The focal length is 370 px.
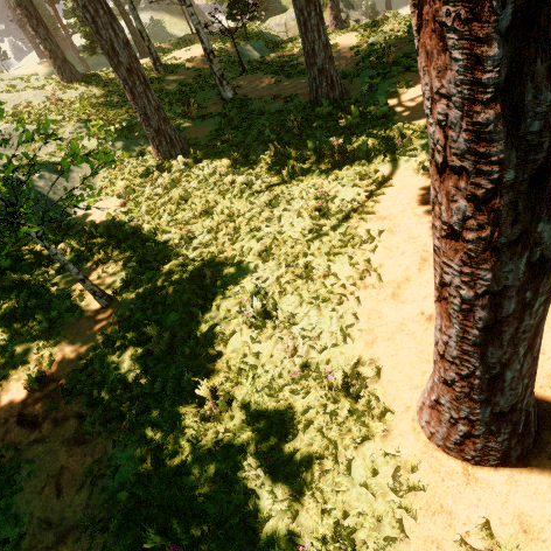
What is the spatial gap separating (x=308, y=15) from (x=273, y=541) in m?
13.6

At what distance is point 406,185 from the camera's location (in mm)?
8929

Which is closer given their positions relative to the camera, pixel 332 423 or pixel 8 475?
pixel 332 423

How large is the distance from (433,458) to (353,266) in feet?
12.5

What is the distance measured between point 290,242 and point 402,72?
8081mm

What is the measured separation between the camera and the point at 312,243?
872 cm

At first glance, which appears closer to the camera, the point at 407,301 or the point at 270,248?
the point at 407,301

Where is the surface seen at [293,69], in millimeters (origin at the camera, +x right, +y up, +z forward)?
(967, 10709, 18911)

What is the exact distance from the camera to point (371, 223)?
8.46 metres

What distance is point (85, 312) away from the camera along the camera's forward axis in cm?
953

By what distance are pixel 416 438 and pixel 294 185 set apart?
7444mm

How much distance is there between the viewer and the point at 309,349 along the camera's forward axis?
6.72 m

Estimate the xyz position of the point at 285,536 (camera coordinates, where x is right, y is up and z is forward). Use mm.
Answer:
(137, -3308, 4892)

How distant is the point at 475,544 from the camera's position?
4.21 m

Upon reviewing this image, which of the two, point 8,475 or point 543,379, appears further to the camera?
point 8,475

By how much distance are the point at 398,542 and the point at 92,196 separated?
7256 millimetres

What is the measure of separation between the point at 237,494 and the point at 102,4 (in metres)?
13.4

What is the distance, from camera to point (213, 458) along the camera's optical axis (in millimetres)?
5914

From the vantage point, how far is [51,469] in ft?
22.1

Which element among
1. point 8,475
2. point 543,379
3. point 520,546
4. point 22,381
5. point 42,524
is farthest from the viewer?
point 22,381

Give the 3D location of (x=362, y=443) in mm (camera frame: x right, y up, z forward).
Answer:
(1242, -2357, 5356)

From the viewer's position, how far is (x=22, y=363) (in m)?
8.69

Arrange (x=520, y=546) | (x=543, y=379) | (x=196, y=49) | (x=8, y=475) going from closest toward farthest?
(x=520, y=546)
(x=543, y=379)
(x=8, y=475)
(x=196, y=49)
